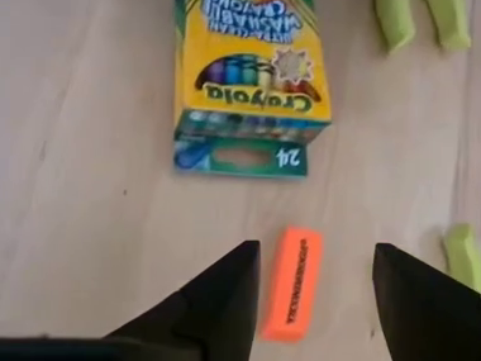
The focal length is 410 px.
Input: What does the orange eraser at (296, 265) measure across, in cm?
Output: 2.3
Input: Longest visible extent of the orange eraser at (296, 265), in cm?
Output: 5.7
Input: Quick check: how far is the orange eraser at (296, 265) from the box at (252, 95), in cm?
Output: 8.8
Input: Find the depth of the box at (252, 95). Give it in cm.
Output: 19.0
